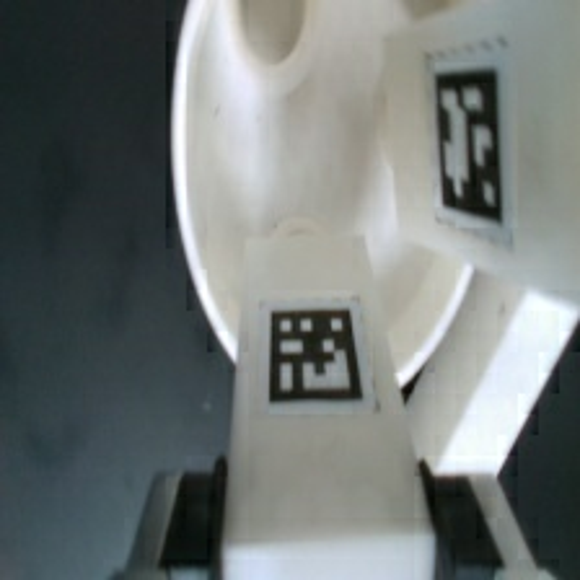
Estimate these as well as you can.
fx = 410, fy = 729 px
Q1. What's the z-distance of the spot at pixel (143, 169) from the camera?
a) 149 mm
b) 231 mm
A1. a) 149 mm

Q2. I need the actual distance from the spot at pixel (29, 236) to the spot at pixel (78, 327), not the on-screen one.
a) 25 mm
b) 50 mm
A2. a) 25 mm

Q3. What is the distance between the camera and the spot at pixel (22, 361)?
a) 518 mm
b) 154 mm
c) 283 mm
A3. b) 154 mm

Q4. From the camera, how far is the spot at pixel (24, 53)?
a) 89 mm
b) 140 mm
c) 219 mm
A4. b) 140 mm

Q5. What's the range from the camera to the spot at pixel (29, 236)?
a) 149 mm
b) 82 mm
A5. a) 149 mm

